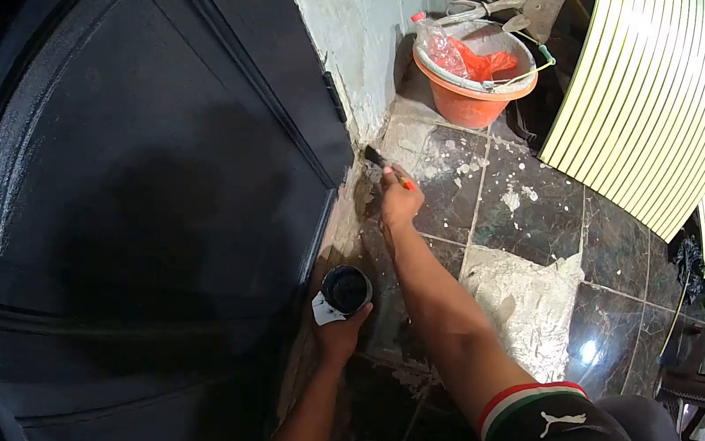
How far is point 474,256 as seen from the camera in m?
0.569

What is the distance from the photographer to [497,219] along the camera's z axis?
577 millimetres

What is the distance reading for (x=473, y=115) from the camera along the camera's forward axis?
583 mm

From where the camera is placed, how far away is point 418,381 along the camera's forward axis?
51.6 cm

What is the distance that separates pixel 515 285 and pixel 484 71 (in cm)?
52.2

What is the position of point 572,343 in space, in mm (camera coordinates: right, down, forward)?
(529, 289, 450)

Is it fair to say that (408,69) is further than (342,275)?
Yes

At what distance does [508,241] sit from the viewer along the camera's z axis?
0.559 meters

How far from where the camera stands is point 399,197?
1.599 ft

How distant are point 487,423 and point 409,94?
776 millimetres

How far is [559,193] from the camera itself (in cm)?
55.3

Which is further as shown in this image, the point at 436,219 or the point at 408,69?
the point at 408,69

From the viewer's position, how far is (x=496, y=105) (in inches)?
20.21

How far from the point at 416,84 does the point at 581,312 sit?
0.759 metres

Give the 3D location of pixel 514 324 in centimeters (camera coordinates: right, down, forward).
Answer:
(36.2, 23.0, 50.5)

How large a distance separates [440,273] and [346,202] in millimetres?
328

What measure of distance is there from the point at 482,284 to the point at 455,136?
0.377 meters

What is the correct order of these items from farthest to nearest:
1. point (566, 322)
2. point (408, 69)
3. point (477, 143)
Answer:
point (408, 69), point (477, 143), point (566, 322)

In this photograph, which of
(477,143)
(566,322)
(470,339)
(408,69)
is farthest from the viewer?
(408,69)

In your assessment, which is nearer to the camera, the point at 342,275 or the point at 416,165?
the point at 342,275

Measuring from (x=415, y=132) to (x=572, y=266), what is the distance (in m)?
0.532

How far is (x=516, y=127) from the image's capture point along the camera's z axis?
61.7cm

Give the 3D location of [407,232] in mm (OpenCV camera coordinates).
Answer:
(94, 19, 457)
